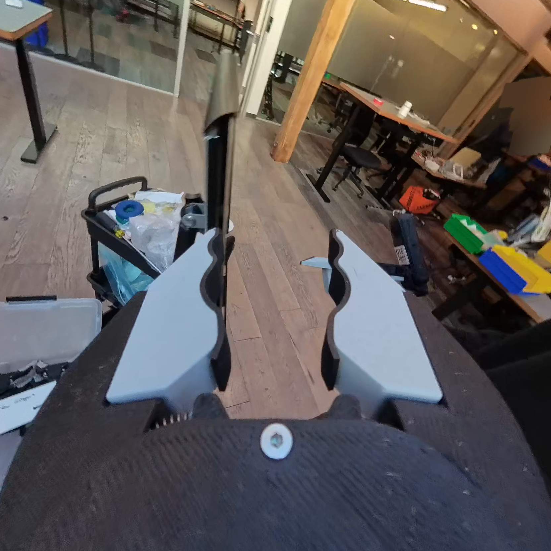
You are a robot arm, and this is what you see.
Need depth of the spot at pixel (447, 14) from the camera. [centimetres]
374.3 centimetres.

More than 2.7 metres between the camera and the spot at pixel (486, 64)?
Yes

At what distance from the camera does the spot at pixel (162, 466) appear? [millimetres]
It's roughly 49 millimetres from the lens.

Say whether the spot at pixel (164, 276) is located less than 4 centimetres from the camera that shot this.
No

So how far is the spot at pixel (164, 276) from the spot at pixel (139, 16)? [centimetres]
That's roughly 482.6 centimetres.

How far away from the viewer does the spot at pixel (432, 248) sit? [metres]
Close to 3.168 metres.

